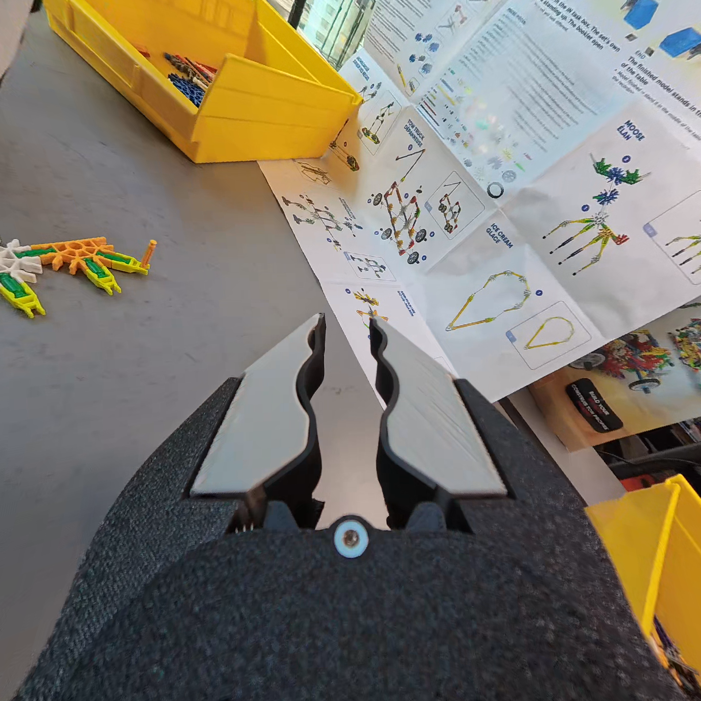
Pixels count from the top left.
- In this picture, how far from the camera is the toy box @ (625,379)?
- 356mm
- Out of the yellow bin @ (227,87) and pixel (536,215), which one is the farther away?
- Pixel (536,215)
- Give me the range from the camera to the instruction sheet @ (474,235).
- 358mm
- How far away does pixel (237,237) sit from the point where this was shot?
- 278mm
